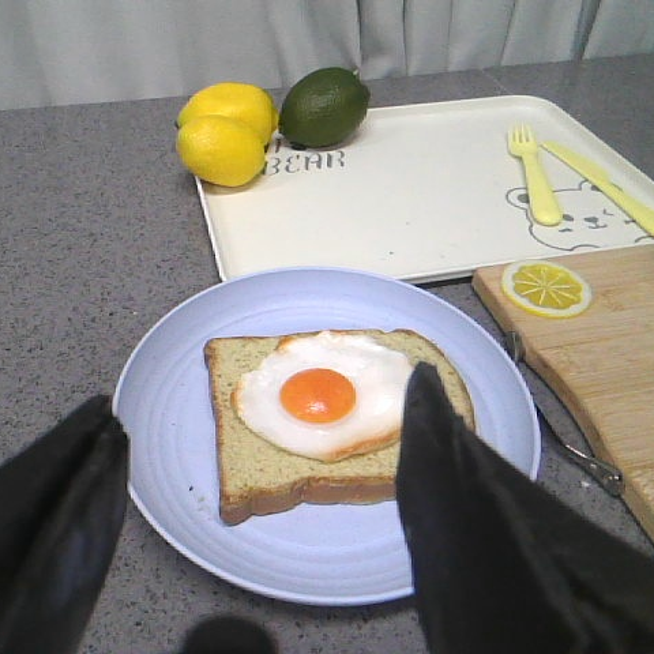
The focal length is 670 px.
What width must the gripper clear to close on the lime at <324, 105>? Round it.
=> 8 centimeters
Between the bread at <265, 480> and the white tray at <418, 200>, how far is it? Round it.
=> 32 centimeters
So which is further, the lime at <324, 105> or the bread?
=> the lime
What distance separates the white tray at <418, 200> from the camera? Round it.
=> 56 centimeters
